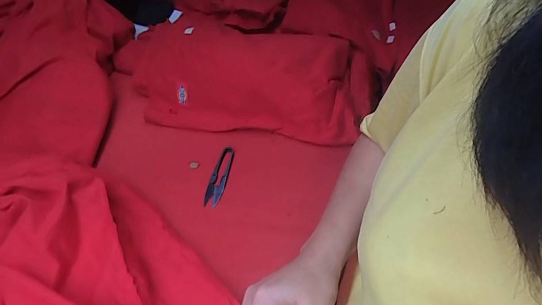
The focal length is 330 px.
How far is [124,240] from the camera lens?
382 millimetres

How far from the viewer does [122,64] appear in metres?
0.595

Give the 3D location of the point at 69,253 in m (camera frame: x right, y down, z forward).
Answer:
(-0.209, 0.105, 0.341)

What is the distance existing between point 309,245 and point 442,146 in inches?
6.33

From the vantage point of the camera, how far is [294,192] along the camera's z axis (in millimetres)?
477

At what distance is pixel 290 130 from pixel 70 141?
1.042 feet

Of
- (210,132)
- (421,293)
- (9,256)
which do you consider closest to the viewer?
(421,293)

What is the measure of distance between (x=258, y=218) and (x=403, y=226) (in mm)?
245

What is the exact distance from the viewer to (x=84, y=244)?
34.8 cm

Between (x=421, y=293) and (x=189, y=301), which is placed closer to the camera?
(x=421, y=293)

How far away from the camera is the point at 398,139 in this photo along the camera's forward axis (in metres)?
0.266

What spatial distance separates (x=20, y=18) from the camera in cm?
54.5

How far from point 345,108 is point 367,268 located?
0.319m

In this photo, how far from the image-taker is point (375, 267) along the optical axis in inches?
9.71

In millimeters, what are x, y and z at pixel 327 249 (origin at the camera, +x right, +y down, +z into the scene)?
(53, 91, 309)

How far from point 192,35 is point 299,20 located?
0.309 meters

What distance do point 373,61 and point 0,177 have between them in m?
0.660

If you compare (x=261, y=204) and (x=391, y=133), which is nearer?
(x=391, y=133)

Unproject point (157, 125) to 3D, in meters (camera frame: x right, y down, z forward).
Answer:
(-0.183, -0.044, 0.529)

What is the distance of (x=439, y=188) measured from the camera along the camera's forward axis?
0.699 feet

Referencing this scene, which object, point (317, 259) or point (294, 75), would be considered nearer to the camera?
point (317, 259)

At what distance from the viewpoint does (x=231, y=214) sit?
0.449m

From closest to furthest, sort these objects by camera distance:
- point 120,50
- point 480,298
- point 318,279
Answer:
point 480,298
point 318,279
point 120,50
